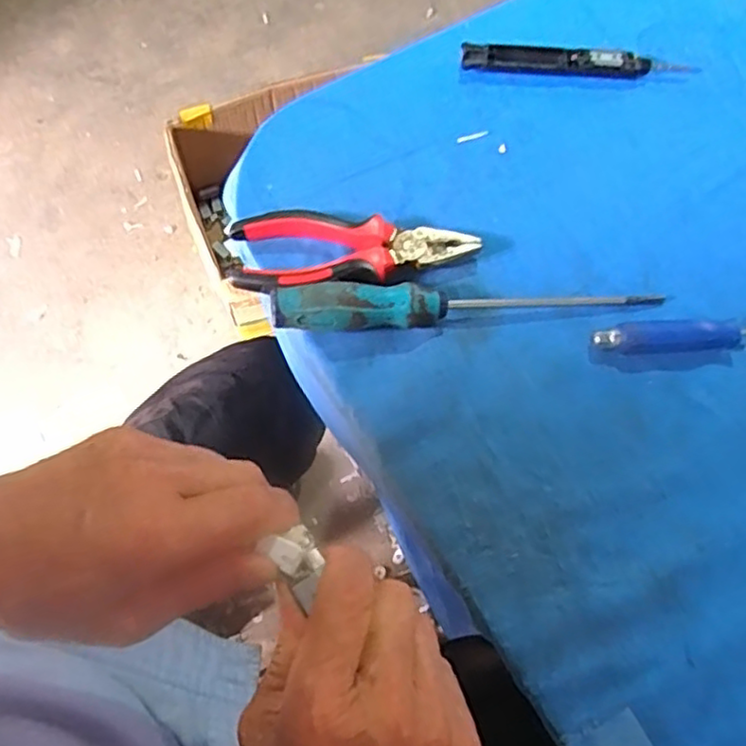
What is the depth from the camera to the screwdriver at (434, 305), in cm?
42.5
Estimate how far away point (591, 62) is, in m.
0.49
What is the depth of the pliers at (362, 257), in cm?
44.2
